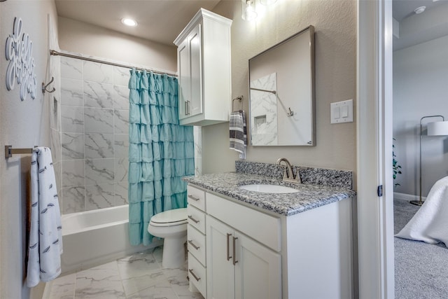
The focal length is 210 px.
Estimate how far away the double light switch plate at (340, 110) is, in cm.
112.3
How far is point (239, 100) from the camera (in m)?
1.862
